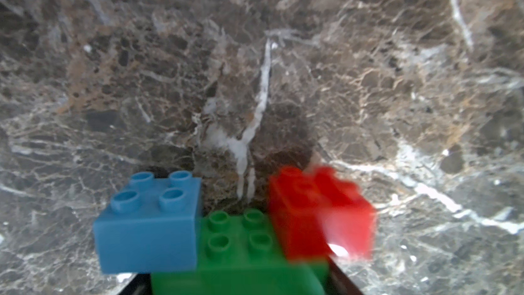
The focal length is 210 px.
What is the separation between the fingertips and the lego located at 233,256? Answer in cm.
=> 2.1 cm from the fingertips.
